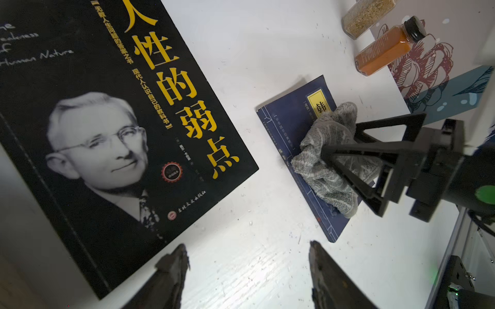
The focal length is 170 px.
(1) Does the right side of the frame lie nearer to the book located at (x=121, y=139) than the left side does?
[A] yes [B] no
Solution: [B] no
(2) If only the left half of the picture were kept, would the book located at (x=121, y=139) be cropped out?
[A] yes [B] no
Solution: [B] no
